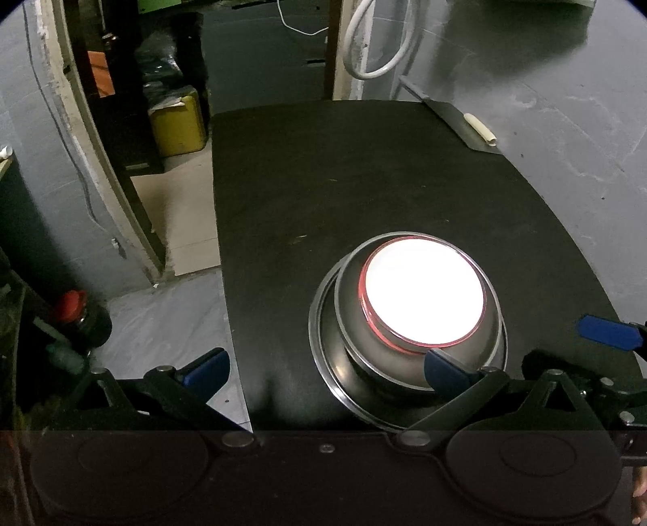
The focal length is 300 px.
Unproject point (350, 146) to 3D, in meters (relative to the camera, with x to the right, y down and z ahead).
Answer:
(0.033, -0.185, 0.399)

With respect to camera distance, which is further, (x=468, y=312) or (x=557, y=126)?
(x=557, y=126)

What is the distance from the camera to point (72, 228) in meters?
0.693

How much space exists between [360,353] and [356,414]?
4.4 centimetres

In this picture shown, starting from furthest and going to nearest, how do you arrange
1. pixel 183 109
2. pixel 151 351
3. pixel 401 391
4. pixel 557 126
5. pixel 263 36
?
pixel 183 109, pixel 151 351, pixel 263 36, pixel 557 126, pixel 401 391

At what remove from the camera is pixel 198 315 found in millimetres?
1034

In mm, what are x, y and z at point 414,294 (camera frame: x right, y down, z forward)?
(57, 11, 192)

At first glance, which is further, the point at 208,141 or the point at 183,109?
the point at 208,141

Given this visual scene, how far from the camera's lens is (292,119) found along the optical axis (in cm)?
43.2

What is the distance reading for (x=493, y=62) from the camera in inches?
14.92

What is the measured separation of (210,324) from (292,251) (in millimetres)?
846

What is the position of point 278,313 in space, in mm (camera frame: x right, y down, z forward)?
(-42, 31, 256)

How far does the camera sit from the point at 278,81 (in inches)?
37.30

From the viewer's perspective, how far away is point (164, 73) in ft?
3.577

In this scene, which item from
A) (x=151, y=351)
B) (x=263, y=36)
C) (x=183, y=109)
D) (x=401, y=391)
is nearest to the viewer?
(x=401, y=391)

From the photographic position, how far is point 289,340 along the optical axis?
0.802 feet

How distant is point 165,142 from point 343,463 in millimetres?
1788

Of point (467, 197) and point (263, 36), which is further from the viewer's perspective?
point (263, 36)

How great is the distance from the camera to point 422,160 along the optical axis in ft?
1.308

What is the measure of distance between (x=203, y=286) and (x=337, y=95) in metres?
0.826

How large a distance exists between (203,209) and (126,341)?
683 millimetres

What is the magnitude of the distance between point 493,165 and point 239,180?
0.391 meters

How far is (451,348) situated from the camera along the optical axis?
176mm
